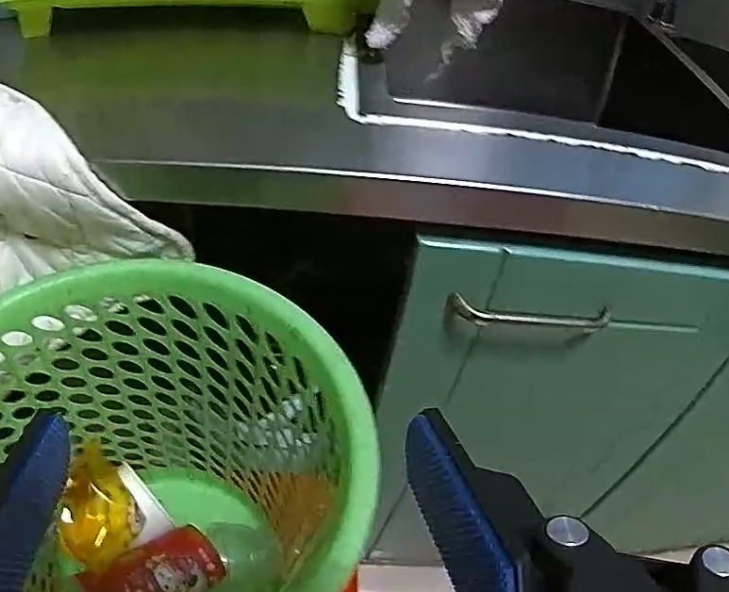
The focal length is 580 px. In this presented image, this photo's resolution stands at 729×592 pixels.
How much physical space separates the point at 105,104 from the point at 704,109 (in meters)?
0.586

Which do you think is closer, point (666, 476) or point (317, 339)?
point (317, 339)

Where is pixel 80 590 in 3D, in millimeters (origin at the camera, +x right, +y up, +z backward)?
(-203, -231, -363)

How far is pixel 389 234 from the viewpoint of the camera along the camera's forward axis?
1.327 ft

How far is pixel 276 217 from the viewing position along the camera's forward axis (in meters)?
0.390

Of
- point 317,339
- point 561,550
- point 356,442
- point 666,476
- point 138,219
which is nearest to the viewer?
point 561,550

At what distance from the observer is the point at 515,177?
0.360 m

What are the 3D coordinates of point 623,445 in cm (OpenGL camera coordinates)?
(29.1, -16.1, -57.9)

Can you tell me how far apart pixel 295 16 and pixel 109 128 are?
10.23 inches

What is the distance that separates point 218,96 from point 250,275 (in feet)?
0.444

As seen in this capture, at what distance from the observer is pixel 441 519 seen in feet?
0.330

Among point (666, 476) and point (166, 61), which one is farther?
point (666, 476)

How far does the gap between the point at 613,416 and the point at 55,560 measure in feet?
1.708

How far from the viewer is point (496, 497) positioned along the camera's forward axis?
0.091 m

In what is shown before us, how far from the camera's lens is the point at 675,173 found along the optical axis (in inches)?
15.53

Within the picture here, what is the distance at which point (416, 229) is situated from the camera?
1.260 feet

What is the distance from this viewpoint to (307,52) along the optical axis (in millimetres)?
463

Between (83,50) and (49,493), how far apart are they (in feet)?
1.598

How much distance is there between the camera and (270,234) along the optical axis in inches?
15.80

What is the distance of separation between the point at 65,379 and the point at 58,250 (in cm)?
9.9

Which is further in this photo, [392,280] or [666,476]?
[666,476]

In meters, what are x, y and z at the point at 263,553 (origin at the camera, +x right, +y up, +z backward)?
(-0.077, -0.221, -0.457)

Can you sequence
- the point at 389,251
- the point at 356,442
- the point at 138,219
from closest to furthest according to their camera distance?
the point at 356,442, the point at 138,219, the point at 389,251
